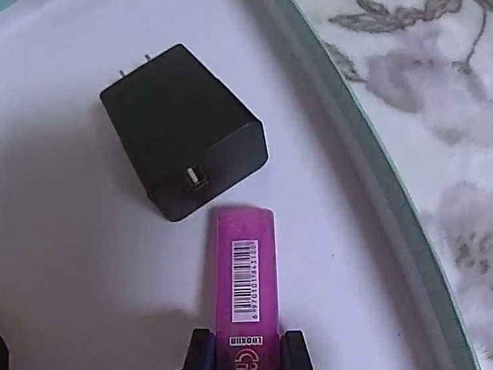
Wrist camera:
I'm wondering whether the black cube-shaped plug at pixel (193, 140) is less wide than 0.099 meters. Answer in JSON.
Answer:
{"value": true}
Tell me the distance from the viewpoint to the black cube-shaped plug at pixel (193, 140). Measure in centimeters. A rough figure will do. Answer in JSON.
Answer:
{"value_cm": 12}
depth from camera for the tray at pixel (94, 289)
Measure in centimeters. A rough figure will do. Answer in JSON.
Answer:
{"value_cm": 15}
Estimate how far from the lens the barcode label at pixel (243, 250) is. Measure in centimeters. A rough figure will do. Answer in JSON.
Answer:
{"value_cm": 13}
